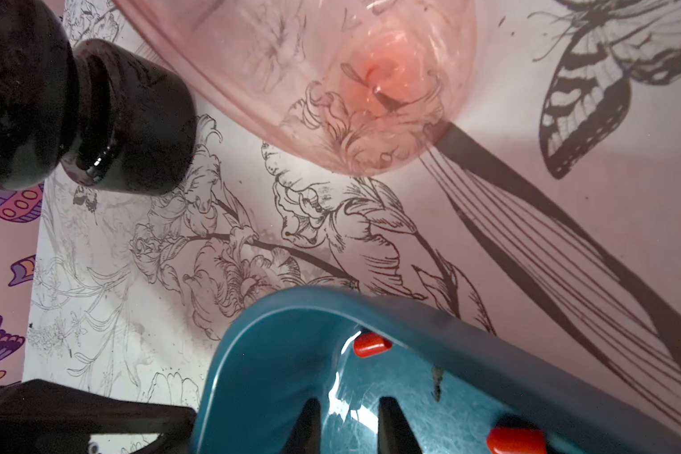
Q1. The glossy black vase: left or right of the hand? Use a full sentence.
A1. From the hand's current position, the glossy black vase is to the left.

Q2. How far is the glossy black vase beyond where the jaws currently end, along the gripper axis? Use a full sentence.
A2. Only counting the approach direction, the glossy black vase is forward of the fingertip plane by 12.5 centimeters.

